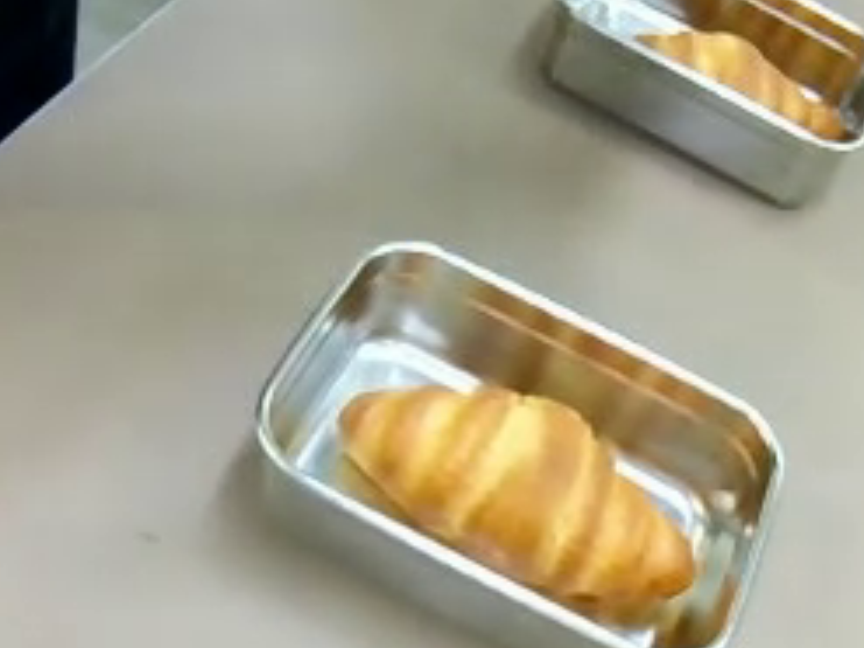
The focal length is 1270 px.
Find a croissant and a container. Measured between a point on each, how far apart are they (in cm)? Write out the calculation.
Croissant: pixel (491, 471), depth ≈ 45.8 cm
Container: pixel (421, 320), depth ≈ 50.7 cm
Gap across the image ≈ 6.0 cm
Depth gap = 50.7 - 45.8 = 4.9 cm
Distance = √(gap across the image² + depth gap²) = √(6.0² + 4.9²) = 7.7 cm
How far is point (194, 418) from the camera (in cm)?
49.4
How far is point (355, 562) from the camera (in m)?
0.468
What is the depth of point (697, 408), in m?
0.482
